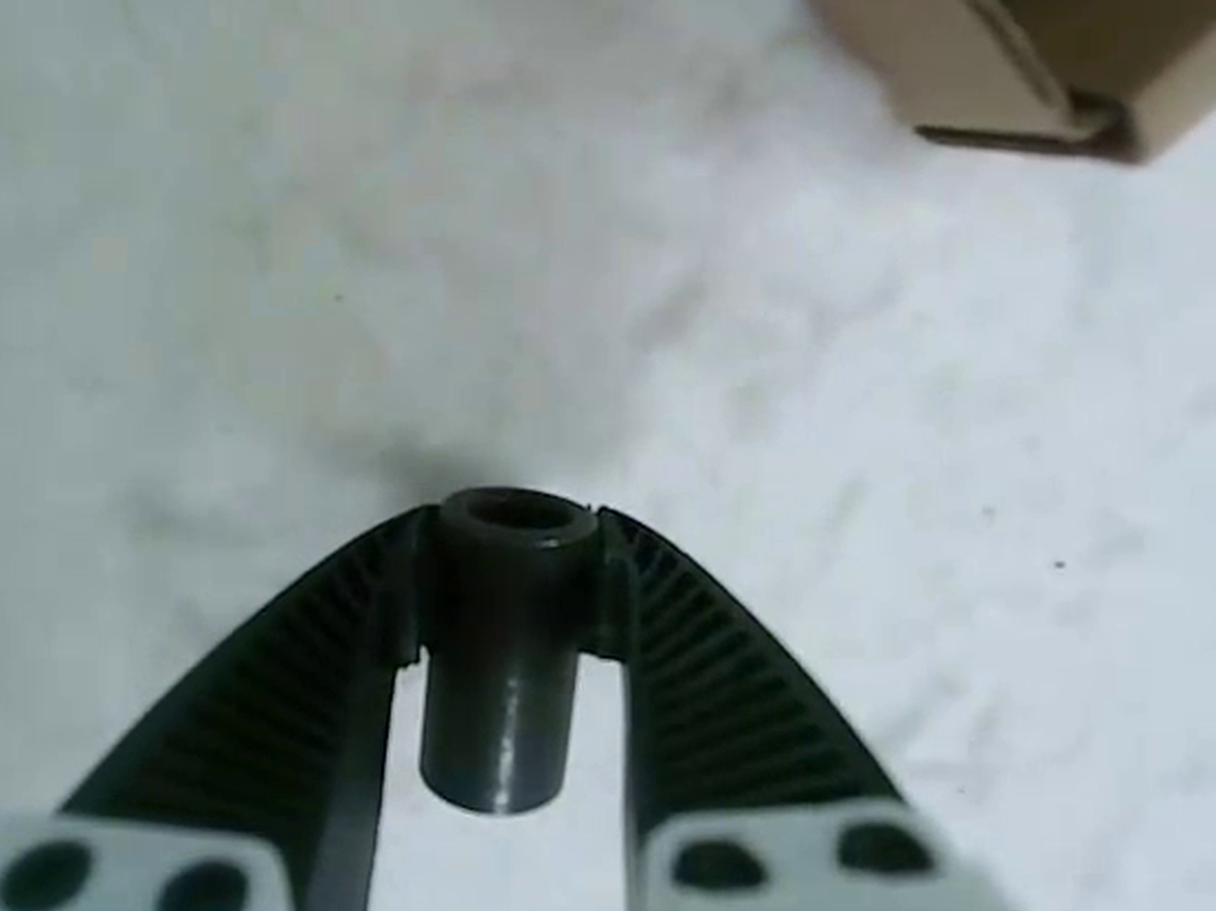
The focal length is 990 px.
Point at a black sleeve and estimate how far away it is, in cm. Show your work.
Location: (510, 677)
Opposite edges: (513, 488), (513, 813)
Apparent span = 813 − 488 = 325 px
True span ≈ 4.0 cm
Distance from the camera = focal length × true span / apparent span = 990 × 4.0 / 325 = 12.2 cm
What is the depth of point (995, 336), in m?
0.14
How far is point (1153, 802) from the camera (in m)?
0.16
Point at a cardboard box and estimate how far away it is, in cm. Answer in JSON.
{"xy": [953, 16], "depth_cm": 9.0}
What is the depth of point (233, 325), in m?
0.13
